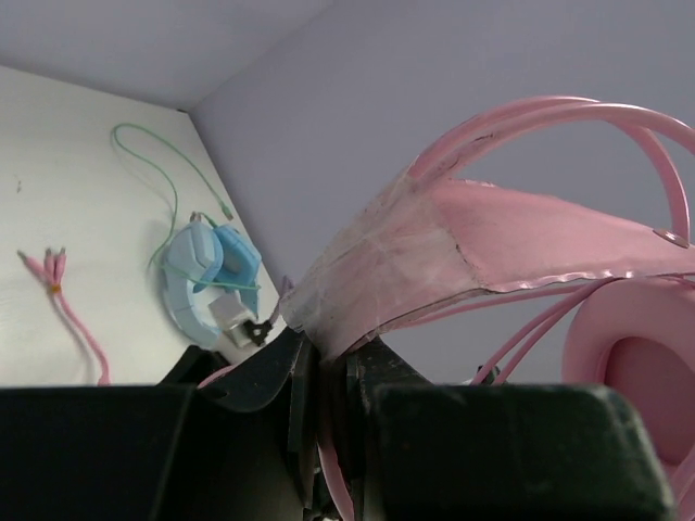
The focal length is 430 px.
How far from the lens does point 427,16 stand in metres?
0.78

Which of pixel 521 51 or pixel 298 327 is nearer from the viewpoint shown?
pixel 298 327

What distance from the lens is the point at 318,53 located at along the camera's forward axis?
0.85 meters

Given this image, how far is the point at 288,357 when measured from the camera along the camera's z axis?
0.317 feet

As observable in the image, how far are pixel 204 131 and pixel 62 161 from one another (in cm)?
39.6

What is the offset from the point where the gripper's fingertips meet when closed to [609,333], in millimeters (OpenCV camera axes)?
(110, 11, 20)

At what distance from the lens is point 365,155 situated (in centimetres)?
86.1

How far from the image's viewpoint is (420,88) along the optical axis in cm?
80.5

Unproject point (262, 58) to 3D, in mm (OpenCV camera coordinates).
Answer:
(-186, -438, 887)

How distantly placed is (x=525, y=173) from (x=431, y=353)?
1.291 feet

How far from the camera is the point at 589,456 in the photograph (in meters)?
0.03

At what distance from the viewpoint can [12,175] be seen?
0.53 m

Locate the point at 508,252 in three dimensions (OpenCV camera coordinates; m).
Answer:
(0.039, -0.004, 0.106)

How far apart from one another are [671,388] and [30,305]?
583 millimetres

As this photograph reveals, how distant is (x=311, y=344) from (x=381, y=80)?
31.96 inches

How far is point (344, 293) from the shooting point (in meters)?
0.11

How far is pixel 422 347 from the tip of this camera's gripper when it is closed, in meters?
0.76

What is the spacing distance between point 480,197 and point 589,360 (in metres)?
0.11

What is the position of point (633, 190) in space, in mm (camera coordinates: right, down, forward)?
(478, -129, 710)

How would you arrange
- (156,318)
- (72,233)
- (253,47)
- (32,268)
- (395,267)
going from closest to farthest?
(395,267)
(32,268)
(72,233)
(156,318)
(253,47)

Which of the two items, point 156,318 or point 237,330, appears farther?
point 156,318

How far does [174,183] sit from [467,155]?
2.579 feet

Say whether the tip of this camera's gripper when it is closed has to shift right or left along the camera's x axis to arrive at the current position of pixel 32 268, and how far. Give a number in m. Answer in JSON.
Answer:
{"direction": "left", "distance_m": 0.372}

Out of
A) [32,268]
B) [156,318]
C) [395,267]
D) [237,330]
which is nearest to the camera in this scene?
[395,267]

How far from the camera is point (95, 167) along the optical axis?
649 millimetres

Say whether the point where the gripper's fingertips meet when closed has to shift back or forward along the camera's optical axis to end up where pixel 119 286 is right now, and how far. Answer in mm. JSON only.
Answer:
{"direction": "forward", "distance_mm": 447}

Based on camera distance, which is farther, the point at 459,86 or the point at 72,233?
the point at 459,86
